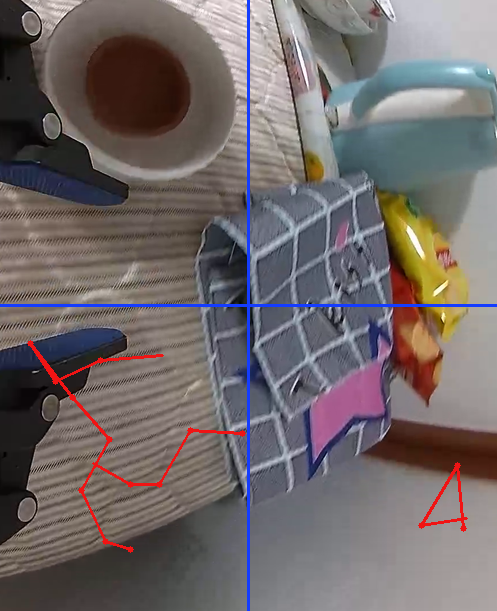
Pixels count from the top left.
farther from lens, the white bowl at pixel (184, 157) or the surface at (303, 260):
The surface at (303, 260)
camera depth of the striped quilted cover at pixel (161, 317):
239 mm
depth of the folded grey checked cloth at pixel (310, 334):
296 mm
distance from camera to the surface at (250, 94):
289 mm
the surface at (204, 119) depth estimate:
199 mm
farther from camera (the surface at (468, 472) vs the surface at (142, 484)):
The surface at (468, 472)
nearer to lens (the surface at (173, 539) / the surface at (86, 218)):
The surface at (86, 218)
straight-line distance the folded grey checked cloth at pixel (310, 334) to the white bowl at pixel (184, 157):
179 mm
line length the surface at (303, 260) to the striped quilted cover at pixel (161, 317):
112 mm
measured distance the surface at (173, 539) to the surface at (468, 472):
409 mm
